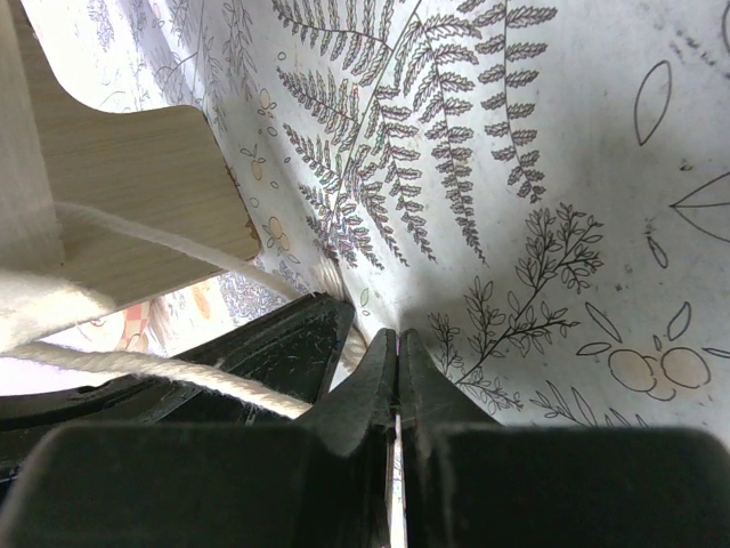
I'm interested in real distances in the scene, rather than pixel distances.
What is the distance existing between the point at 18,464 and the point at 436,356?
10.5 cm

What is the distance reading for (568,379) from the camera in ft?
0.346

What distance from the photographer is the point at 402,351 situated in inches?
4.84

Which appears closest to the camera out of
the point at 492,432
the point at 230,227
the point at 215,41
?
the point at 492,432

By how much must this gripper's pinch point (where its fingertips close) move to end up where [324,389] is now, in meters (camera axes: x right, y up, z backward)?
(-0.024, -0.020, -0.023)

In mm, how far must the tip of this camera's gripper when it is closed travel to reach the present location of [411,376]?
47

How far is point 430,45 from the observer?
10.6 cm

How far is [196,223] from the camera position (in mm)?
214

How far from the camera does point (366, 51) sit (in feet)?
0.405

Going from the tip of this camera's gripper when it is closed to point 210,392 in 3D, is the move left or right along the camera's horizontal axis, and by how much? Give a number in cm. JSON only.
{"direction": "left", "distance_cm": 5.5}

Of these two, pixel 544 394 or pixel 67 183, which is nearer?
pixel 544 394

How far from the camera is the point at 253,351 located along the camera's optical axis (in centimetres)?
15.7

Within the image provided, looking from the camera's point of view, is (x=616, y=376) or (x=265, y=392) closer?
(x=616, y=376)

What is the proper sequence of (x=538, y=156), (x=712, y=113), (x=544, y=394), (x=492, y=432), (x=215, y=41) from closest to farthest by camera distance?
(x=492, y=432), (x=712, y=113), (x=538, y=156), (x=544, y=394), (x=215, y=41)

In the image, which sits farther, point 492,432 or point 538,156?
point 538,156

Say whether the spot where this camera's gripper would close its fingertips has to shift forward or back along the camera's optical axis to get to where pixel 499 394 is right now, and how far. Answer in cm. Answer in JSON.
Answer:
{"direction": "back", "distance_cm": 2.2}

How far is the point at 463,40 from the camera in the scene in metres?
0.098

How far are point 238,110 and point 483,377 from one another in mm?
139

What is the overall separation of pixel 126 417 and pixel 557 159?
127mm

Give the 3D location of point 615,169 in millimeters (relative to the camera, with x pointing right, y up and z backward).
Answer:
(43, 18, -82)

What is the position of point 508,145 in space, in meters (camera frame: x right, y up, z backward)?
(0.029, 0.026, -0.098)

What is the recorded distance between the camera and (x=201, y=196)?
0.217 metres

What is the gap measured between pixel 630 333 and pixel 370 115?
0.083 m

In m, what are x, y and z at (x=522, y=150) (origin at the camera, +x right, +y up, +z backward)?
(0.031, 0.024, -0.096)

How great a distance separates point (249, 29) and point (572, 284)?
136 millimetres

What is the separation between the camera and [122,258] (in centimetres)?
19.7
